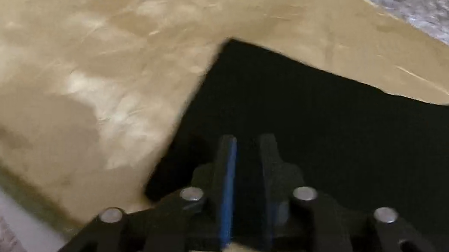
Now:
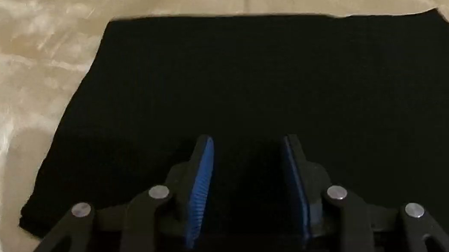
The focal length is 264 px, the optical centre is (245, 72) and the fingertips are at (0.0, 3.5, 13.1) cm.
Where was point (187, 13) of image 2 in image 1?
[286, 54]
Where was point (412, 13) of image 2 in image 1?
[436, 103]
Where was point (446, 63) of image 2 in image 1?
out of view
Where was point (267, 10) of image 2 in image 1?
[341, 72]
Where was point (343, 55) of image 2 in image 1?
[385, 123]
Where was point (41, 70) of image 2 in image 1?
[158, 58]
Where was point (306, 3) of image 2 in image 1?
[366, 73]
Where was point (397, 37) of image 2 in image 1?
[422, 120]
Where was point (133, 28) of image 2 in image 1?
[246, 52]
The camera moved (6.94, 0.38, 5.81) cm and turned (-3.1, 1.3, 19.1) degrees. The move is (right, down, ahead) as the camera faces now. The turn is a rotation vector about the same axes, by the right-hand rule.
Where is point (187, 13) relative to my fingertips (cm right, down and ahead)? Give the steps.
In image 1: (286, 54)
Lens distortion: small
Corrected for the turn = (286, 54) rotated by (3.1, -1.3, -19.1) degrees = (270, 28)
Disparity in x = 270 − 187 = 83 px
Pixels from centre = 270 − 245 = 25 px
Depth = (focal length × move right − pixels from centre × move ahead) / disparity = (264 × 6.94 − 25 × 5.81) / 83 = (1832.16 − 145.25) / 83 = 1686.91 / 83 = 20.3 cm
Right of the camera ≈ -4.6 cm
Down from the camera ≈ -4.7 cm
Offset = (right, down, depth) − fingertips = (-4.6, -4.7, 20.3) − (0.0, 3.5, 13.1) = (-4.6, -8.2, 7.2) cm
Between the fingers? no
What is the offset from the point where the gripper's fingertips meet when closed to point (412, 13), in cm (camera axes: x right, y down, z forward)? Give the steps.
In image 1: (436, 103)
Lens distortion: too large to triangulate
Depth by eye ≈ 25.0 cm
Right of the camera ≈ 18.8 cm
Down from the camera ≈ -6.7 cm
Offset = (right, down, depth) − fingertips = (18.8, -6.7, 25.0) − (0.0, 3.5, 13.1) = (18.8, -10.2, 11.9) cm
Between the fingers? no
